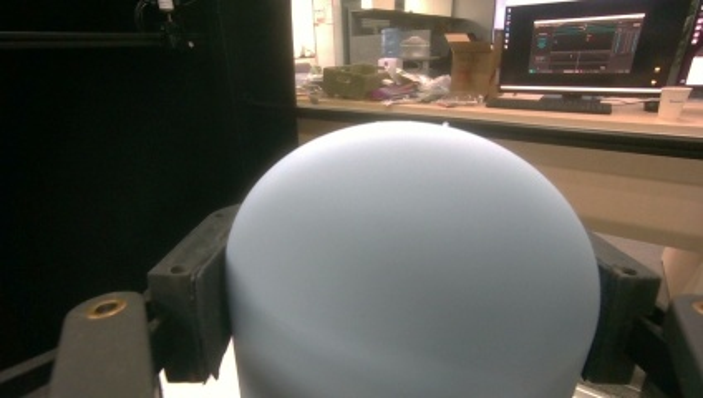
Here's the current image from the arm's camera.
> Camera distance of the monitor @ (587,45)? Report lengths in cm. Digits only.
145
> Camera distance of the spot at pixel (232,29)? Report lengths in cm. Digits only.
126
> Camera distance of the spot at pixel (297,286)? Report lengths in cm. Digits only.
7
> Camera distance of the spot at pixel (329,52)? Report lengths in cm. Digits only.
359
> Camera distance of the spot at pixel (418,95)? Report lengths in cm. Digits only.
168
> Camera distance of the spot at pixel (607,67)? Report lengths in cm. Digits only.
144
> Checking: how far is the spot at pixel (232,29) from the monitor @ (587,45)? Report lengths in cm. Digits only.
139
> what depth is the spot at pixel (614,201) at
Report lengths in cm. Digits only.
136
